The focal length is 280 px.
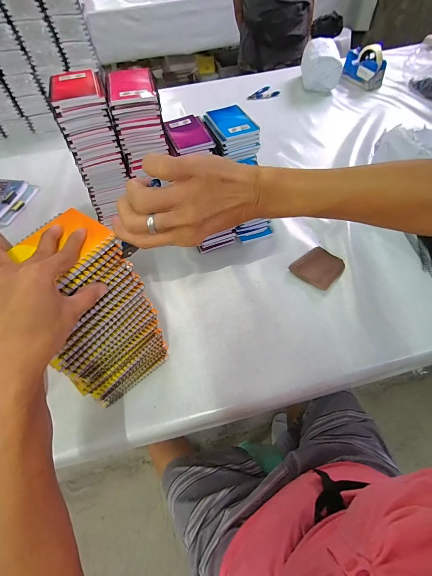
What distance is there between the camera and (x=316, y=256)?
2.009 feet

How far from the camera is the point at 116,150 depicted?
0.595m

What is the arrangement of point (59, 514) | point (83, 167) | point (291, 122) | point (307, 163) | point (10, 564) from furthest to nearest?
1. point (291, 122)
2. point (307, 163)
3. point (83, 167)
4. point (59, 514)
5. point (10, 564)

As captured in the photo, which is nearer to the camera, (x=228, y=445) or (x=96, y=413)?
(x=96, y=413)

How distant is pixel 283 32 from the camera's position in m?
1.385

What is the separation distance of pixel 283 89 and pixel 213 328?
3.567ft

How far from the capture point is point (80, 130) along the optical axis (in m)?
0.547

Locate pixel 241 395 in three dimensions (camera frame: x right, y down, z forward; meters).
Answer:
(0.044, 0.186, 0.482)

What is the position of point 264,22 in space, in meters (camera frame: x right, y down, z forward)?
(0.233, -1.272, 1.336)

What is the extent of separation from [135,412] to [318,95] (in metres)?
1.275

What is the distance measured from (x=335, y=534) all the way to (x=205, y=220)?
13.40 inches

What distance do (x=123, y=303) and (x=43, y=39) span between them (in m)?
1.007

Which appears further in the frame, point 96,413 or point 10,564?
point 96,413

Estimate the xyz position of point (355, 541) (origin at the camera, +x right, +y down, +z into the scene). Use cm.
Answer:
(12.8, 23.1, 25.5)

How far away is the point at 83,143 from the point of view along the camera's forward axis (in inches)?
22.25

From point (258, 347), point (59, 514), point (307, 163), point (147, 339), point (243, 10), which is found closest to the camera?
point (59, 514)

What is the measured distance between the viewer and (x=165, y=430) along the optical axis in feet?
1.492

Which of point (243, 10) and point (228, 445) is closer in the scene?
point (228, 445)

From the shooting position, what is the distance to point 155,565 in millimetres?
1045

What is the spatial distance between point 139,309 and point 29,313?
17.2 centimetres

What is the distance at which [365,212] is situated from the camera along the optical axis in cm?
26.9

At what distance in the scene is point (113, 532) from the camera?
3.571 feet

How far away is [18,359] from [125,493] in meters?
1.251
